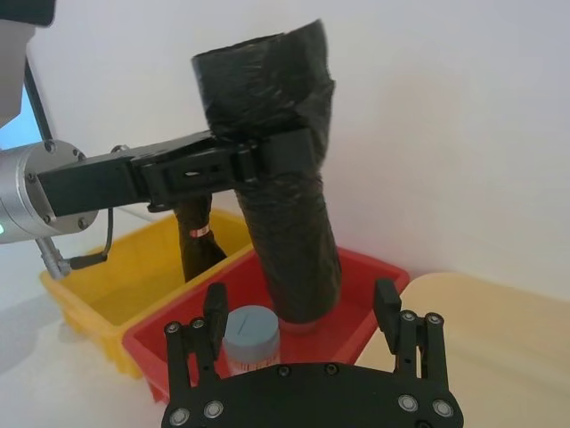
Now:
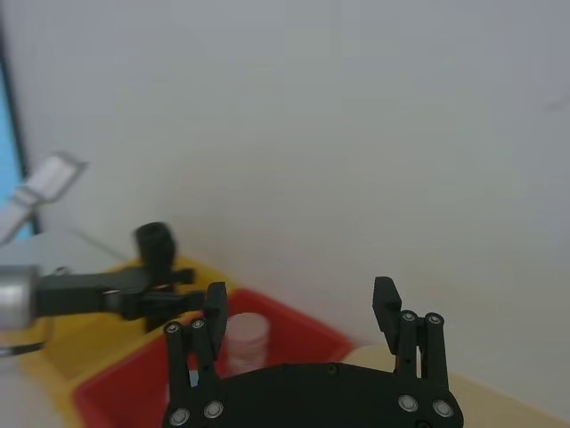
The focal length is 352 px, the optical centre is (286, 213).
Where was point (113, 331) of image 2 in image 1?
[156, 287]
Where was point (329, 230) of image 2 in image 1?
[375, 153]
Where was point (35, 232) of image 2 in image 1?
hidden
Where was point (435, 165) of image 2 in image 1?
[499, 51]
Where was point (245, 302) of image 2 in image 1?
hidden
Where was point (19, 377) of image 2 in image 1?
[72, 334]
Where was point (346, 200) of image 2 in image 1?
[391, 115]
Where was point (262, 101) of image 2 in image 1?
[287, 19]
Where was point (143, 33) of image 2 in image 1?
out of view
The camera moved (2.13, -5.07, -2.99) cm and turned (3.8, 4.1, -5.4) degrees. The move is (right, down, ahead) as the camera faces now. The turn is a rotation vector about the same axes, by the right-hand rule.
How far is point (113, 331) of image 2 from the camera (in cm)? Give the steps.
Match in image 1: (156, 287)
Lens distortion: small
Without the rotation = (156, 287) rotated by (-3.8, -4.1, 5.4) degrees = (116, 300)
Parallax in y = 300 - 331 = -31 px
Pixels from centre = 300 - 213 = 87 px
Depth = (focal length * move down - pixels from centre * move ahead) / parallax = (352 * (-5.07) - 87 * (-2.99)) / (-31) = (-1784.64 - (-260.13)) / (-31) = -1524.51 / (-31) = 49.2 cm
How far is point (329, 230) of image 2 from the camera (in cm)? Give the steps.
Match in image 1: (375, 153)
Lens distortion: small
Without the rotation = (375, 153) rotated by (-3.8, -4.1, 5.4) degrees = (352, 185)
Parallax in y = 185 - 230 = -45 px
Pixels from centre = 185 - 213 = -28 px
Depth = (focal length * move down - pixels from centre * move ahead) / parallax = (352 * (-5.07) - (-28) * (-2.99)) / (-45) = (-1784.64 - 83.72) / (-45) = -1868.36 / (-45) = 41.5 cm
